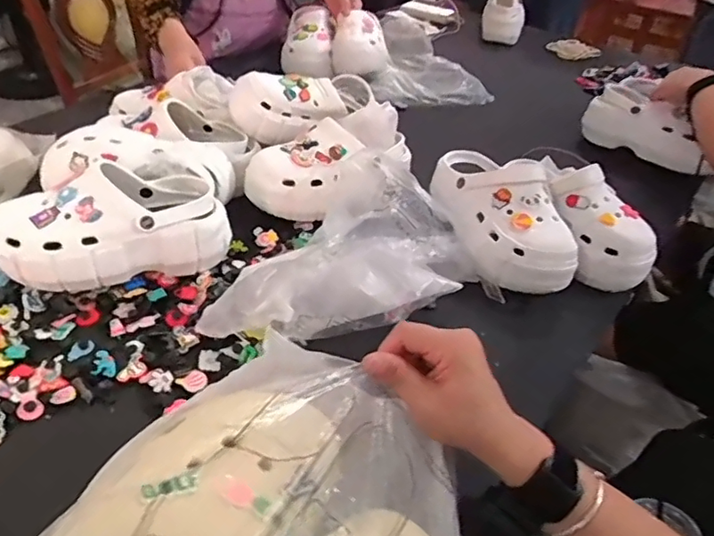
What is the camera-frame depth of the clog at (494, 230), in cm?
75.2
